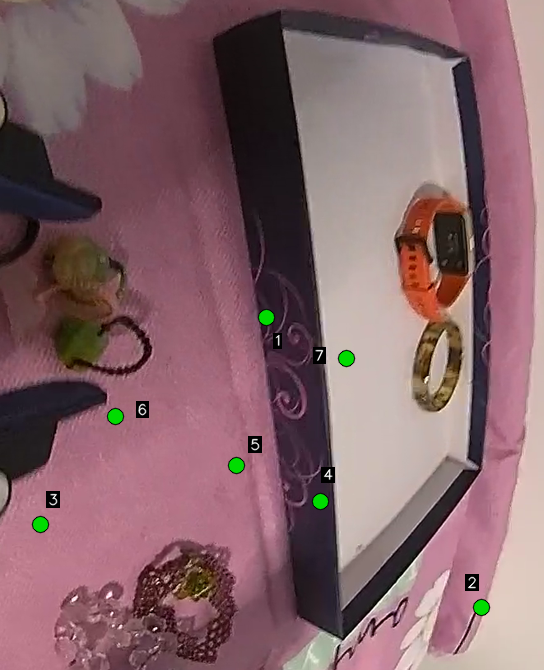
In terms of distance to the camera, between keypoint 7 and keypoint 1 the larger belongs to keypoint 7.
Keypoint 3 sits 139 mm from the camera.
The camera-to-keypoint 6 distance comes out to 155 mm.
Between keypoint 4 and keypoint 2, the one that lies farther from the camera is keypoint 2.
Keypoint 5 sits 202 mm from the camera.
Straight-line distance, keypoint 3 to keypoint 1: 110 mm.
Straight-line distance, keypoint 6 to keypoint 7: 126 mm.
